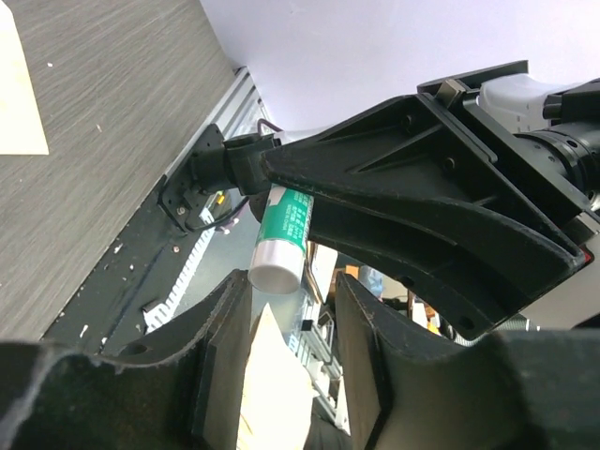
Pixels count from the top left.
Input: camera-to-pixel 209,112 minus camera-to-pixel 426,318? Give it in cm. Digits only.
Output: -230.7
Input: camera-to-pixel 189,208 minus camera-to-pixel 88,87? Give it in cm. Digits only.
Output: 12.5
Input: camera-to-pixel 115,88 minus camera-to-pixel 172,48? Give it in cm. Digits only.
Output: -11.0
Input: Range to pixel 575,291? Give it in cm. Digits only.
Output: 14.9
